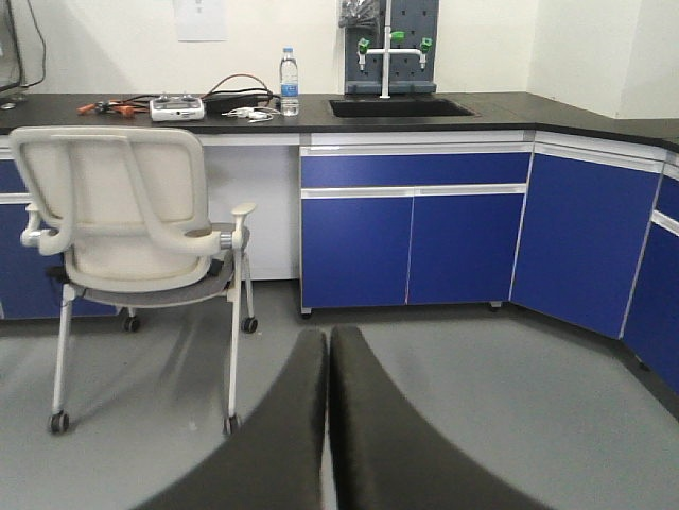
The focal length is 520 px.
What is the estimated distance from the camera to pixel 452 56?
87.71 inches

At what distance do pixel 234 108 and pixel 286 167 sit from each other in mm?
293

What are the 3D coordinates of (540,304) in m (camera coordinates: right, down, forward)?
(0.775, 0.265, 1.913)

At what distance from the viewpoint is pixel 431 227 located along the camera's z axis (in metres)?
1.85

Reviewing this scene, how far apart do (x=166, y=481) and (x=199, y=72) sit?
1.65 meters

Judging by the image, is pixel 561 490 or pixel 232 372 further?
pixel 232 372

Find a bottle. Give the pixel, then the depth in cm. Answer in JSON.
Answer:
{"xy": [288, 81], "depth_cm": 185.6}

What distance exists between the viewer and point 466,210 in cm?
183.4

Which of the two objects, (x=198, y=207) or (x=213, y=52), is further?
(x=213, y=52)

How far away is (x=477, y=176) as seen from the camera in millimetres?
1777

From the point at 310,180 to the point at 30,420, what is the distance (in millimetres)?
1102

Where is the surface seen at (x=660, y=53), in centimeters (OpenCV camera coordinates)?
(108.5, -57.9, 171.6)

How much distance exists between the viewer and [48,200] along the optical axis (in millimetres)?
1230

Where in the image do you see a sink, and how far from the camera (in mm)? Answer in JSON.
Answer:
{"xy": [397, 105], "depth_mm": 2047}

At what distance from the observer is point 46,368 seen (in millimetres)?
1768

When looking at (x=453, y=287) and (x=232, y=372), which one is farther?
(x=453, y=287)

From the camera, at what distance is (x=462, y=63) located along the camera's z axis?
2245mm

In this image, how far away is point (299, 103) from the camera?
2017mm

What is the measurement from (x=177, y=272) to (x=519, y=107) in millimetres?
1384
